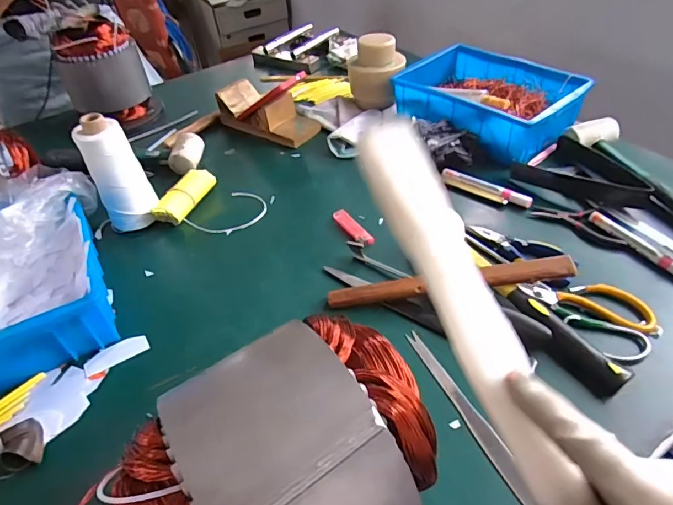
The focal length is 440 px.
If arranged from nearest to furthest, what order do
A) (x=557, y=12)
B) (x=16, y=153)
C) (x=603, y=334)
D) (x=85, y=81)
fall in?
(x=603, y=334)
(x=16, y=153)
(x=85, y=81)
(x=557, y=12)

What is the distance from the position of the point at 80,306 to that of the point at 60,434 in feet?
0.427

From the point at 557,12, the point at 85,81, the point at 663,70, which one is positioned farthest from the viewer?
the point at 557,12

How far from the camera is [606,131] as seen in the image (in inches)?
27.76

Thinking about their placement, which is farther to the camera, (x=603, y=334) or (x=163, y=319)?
(x=163, y=319)

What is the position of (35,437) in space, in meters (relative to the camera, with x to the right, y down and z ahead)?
(-0.294, 0.181, 0.431)

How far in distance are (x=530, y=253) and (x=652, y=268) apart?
14.5 cm

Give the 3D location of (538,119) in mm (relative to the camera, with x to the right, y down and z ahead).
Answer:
(309, -204, 676)

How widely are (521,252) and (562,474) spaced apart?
39.3 centimetres

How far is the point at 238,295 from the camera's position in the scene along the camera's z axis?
556 mm

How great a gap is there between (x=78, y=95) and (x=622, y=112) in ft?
5.398

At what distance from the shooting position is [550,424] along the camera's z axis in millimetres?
210

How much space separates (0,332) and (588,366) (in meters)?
0.596

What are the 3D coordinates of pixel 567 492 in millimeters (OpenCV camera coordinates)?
(112, 117, 214)

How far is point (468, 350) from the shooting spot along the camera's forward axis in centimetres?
23.6

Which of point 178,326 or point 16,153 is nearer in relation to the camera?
point 178,326

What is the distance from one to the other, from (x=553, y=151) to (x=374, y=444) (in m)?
0.653

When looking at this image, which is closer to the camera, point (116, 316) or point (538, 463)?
point (538, 463)

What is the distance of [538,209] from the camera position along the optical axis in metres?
0.647

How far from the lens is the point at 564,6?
145.5cm

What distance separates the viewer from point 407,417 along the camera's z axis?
0.847 feet

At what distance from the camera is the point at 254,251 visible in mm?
619

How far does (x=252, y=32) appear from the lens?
244.4 centimetres
